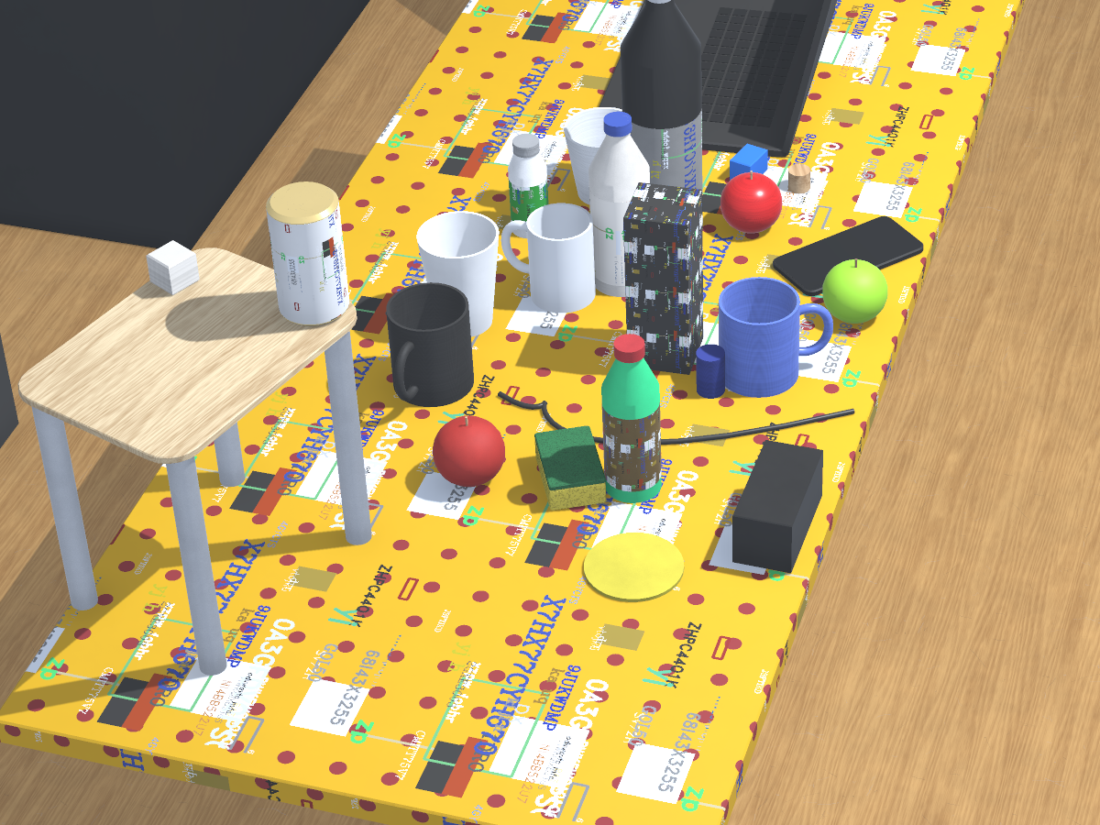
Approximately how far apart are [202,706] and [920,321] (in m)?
1.90

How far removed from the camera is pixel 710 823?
2419mm

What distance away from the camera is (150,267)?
8.551 ft

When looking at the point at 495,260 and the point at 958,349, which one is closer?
the point at 495,260

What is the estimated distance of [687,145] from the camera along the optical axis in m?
3.04

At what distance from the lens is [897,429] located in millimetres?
3985

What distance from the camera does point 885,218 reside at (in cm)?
311.8

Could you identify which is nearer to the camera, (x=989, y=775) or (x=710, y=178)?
(x=710, y=178)

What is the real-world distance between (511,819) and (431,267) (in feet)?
2.36

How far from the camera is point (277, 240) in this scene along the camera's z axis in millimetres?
2504

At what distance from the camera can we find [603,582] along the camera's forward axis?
2.67 metres

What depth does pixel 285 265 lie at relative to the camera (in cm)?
251.5

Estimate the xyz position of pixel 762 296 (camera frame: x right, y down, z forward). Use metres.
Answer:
(0.223, -0.122, 2.904)

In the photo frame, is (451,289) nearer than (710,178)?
Yes

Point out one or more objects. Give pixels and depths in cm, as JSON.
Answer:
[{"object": "can", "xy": [308, 253], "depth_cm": 250.1}]

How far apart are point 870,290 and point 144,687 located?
89.2 centimetres

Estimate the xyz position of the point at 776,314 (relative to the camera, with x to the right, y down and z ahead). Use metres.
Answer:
(0.239, -0.103, 2.912)

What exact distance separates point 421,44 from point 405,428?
6.959 ft
